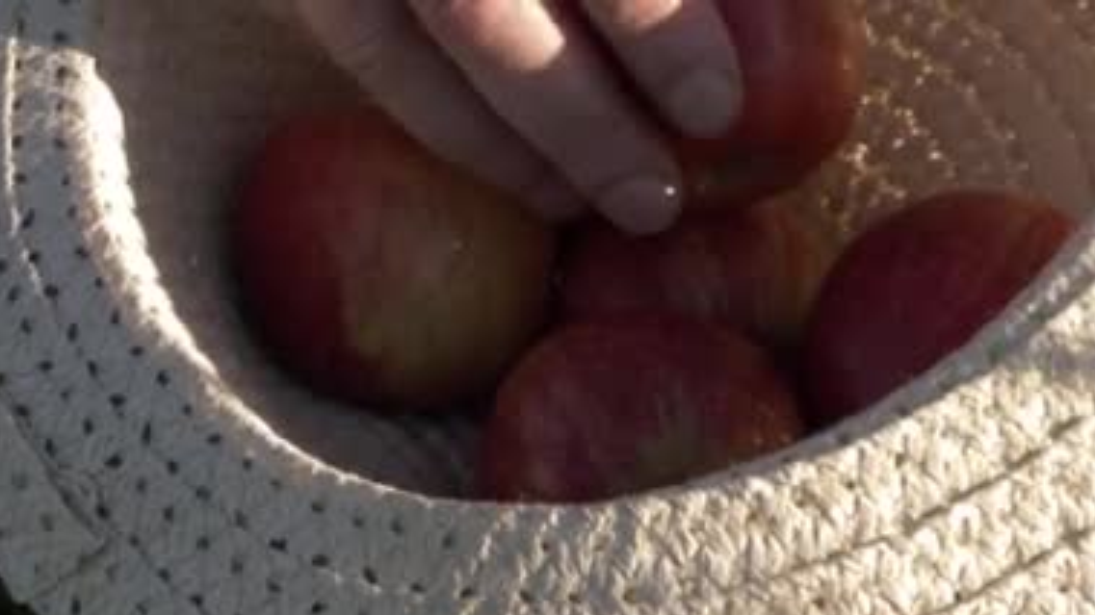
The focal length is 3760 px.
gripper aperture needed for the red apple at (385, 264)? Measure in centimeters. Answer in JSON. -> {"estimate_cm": 7.4}
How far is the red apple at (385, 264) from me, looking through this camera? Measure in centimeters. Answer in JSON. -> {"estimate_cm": 84.5}
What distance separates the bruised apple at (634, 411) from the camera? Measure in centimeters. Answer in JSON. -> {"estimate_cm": 80.4}
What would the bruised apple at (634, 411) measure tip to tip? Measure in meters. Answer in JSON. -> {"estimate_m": 0.066}
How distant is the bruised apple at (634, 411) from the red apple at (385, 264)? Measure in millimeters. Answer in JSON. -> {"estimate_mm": 77}
